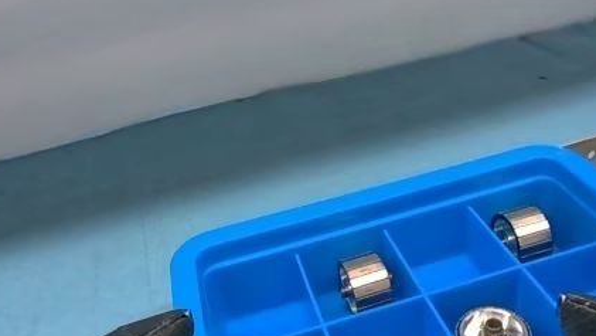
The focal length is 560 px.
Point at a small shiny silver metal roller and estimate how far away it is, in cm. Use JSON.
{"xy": [521, 227], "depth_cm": 32.1}
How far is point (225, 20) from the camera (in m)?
0.526
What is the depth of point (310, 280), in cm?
32.3
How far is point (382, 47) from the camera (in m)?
0.583
